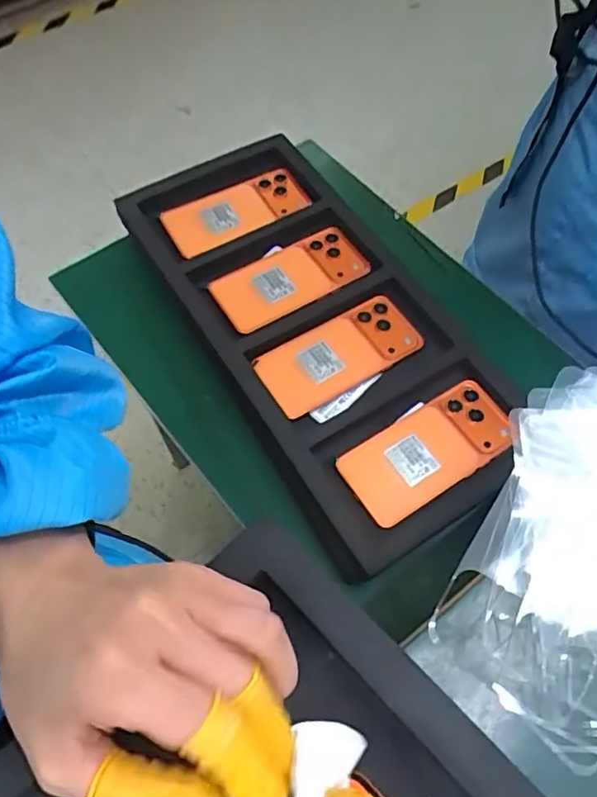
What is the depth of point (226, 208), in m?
0.63
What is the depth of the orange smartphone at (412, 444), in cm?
51.1
